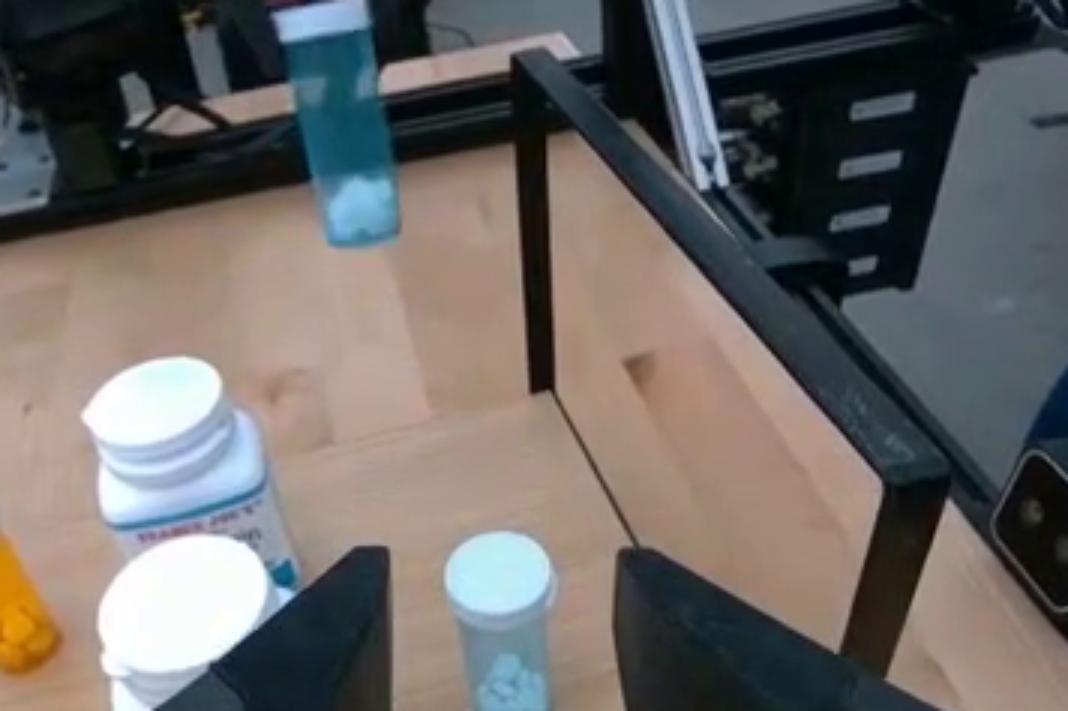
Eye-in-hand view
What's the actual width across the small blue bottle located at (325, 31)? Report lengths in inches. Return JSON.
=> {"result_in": 0.9}
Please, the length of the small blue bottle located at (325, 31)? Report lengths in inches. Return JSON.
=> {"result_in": 2.5}
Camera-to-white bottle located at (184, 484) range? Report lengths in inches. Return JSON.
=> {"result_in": 10.7}
